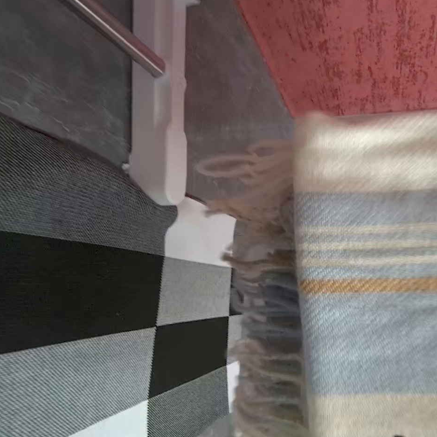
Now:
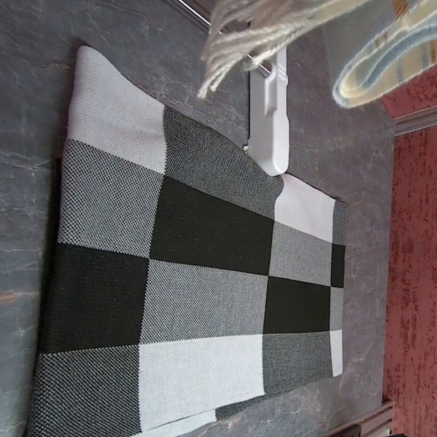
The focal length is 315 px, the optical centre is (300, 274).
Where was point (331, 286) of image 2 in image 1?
[229, 315]
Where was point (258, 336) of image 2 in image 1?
[142, 404]
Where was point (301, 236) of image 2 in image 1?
[197, 268]
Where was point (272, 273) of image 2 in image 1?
[161, 322]
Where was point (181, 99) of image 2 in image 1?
[18, 97]
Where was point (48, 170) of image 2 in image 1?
out of view
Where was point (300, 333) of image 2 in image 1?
[193, 380]
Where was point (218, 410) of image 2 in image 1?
out of view
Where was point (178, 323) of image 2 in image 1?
out of view
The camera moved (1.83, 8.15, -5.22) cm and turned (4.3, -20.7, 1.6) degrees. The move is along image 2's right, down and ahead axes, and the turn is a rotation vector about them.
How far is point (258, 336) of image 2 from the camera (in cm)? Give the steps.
In image 1: (142, 404)
Lens distortion: small, but non-square pixels can throw off triangulation
Depth by eye ~ 41.1 cm
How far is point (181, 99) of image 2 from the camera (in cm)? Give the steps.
In image 1: (18, 97)
Lens distortion: small, but non-square pixels can throw off triangulation
Depth by eye ~ 32.9 cm
